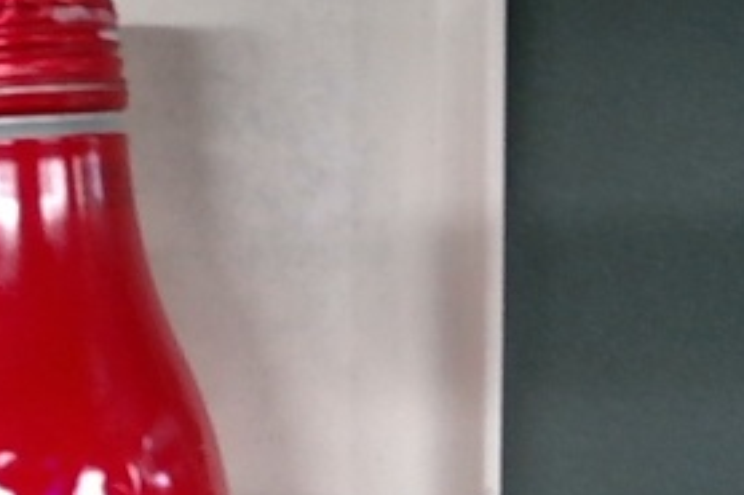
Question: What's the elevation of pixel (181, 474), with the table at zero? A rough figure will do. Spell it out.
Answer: five centimetres

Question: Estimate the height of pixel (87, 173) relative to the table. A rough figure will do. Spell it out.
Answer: four centimetres

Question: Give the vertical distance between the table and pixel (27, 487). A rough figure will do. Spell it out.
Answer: six centimetres

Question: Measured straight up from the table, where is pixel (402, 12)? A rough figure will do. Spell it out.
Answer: zero centimetres

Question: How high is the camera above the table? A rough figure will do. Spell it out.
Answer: nineteen centimetres

